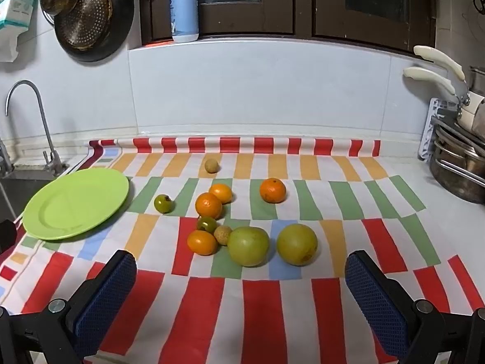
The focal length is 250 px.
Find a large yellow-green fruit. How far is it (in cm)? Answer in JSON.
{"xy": [247, 242], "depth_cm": 27.8}
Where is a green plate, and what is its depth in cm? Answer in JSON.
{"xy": [78, 200], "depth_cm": 40.2}
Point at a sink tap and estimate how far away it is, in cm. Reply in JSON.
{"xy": [53, 165], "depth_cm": 50.7}
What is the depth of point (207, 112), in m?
0.550
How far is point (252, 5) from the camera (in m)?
0.482
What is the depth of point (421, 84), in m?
0.471
